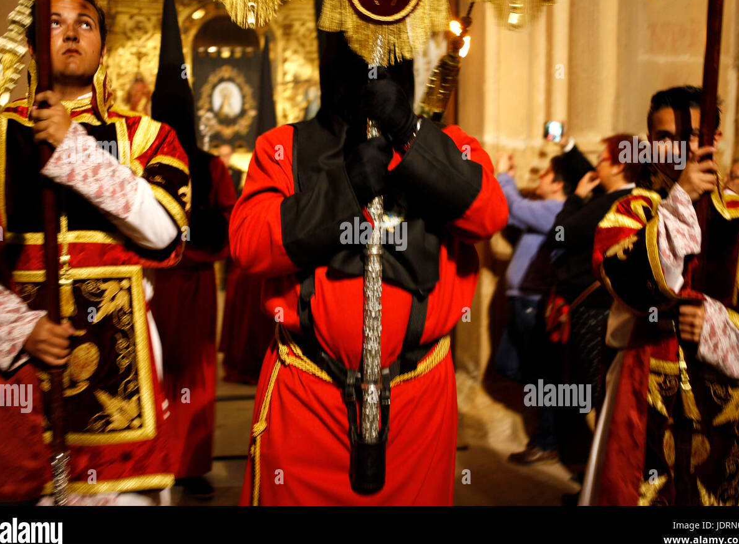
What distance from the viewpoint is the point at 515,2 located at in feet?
6.32

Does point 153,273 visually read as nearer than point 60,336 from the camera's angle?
No

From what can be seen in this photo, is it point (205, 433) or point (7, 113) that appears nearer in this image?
point (7, 113)

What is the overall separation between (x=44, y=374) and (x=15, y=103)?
3.17 feet

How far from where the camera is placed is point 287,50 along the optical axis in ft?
28.4

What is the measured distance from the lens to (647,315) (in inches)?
86.8

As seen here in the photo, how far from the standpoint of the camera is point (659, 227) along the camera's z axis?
2016mm

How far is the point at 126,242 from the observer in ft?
7.22

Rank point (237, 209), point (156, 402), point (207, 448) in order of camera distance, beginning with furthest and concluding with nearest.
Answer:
point (207, 448)
point (156, 402)
point (237, 209)

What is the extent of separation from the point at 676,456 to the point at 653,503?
0.18m

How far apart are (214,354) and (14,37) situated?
2.23 m

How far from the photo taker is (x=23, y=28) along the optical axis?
2079mm

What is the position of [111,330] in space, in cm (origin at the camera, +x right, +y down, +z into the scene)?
(-87, 20, 217)

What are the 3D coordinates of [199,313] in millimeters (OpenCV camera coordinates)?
(-1008, 246, 3801)

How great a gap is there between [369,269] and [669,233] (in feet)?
3.19

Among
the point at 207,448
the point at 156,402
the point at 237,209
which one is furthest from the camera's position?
the point at 207,448

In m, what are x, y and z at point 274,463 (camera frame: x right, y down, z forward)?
(-0.28, 0.56, 1.87)

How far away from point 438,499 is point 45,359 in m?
1.27

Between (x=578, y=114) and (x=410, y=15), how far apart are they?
2779 millimetres

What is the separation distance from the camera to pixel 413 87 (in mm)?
2050

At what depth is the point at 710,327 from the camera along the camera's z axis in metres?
2.00

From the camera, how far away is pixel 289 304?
1.86 meters

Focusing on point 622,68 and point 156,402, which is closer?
point 156,402
